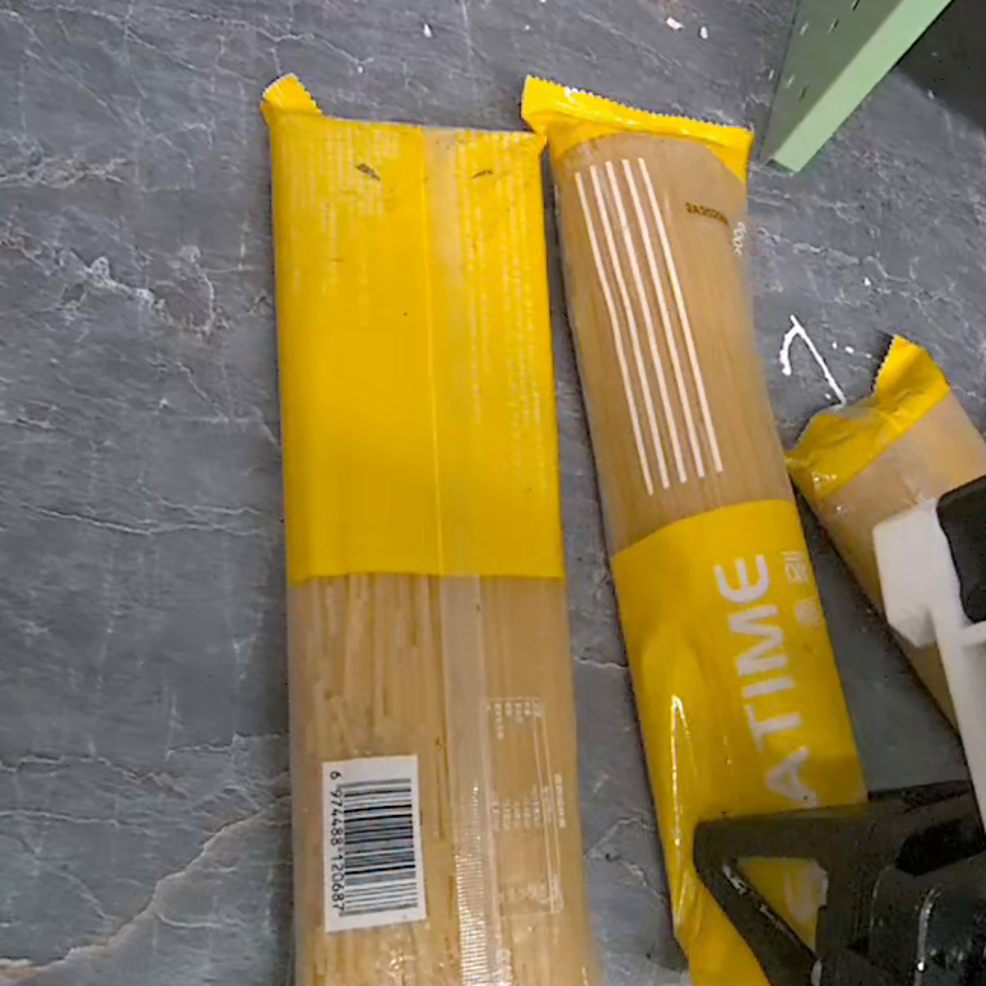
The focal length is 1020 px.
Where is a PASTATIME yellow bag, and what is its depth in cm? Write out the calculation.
Pixel: (741, 706)
Endpoints: (615, 577), (803, 543)
Size in the image = √((803 - 615)² + (577 - 543)²) = 191 px
Actual size ≈ 6.2 cm
Depth = focal length · actual size / size in the image = 1020 · 6.2 / 191 = 33.1 cm
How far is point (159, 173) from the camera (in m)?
0.309
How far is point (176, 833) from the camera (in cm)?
26.4
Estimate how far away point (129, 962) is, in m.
0.252
